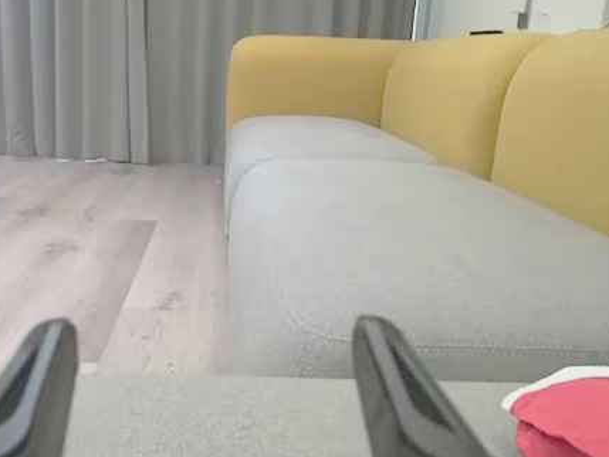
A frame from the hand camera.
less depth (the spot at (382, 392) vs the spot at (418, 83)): spot at (382, 392)
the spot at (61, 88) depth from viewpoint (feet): 12.0
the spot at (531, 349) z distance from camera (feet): 2.3
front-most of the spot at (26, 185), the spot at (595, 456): spot at (595, 456)
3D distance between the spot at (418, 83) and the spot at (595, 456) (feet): 7.3
